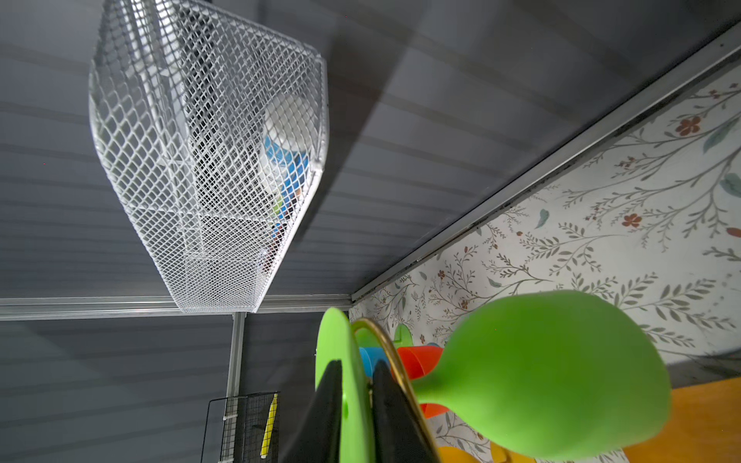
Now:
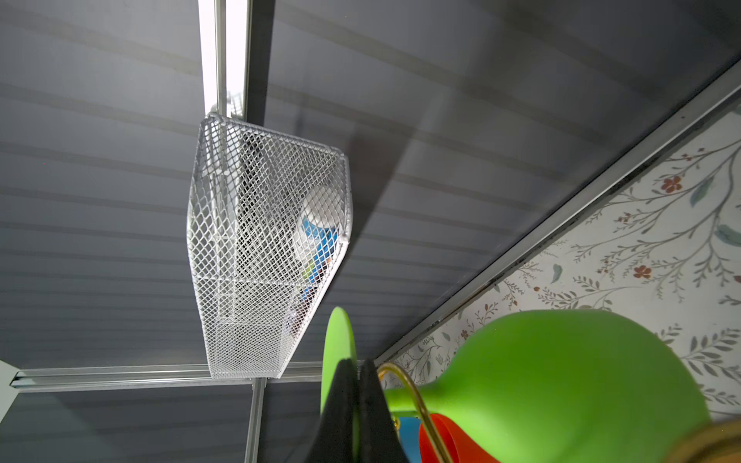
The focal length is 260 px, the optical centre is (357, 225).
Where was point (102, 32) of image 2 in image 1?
out of view
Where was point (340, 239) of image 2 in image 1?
[313, 165]
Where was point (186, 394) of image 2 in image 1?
[165, 323]
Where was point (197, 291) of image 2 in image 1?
[136, 224]
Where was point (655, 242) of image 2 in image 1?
[653, 190]
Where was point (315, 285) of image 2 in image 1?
[284, 221]
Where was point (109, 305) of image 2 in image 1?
[57, 236]
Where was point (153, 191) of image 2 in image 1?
[74, 96]
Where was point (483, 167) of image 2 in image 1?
[486, 94]
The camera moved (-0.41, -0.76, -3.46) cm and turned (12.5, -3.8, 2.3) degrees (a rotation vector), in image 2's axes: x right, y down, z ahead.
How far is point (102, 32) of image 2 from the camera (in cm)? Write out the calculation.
In image 1: out of view, so can't triangulate
Estimated depth ≈ 18.7 cm
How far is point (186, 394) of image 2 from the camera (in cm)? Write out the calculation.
In image 1: (165, 323)
Lens distortion: small, but non-square pixels can throw off triangulation
Estimated depth ≈ 73.9 cm
